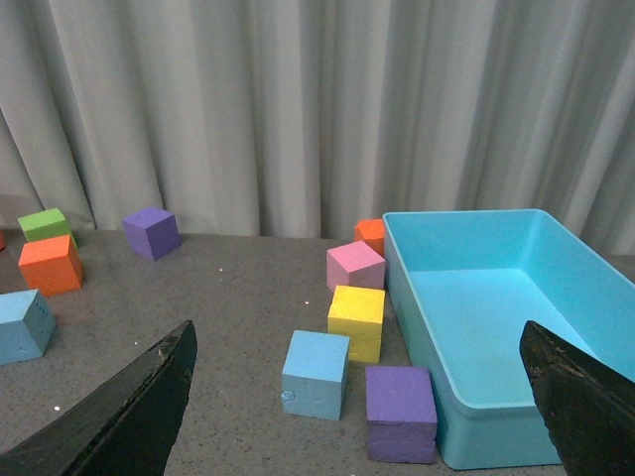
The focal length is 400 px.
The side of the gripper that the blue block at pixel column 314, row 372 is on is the left.
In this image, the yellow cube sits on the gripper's right.
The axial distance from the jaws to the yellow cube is 11 inches.
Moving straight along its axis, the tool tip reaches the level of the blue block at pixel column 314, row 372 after 7 inches.
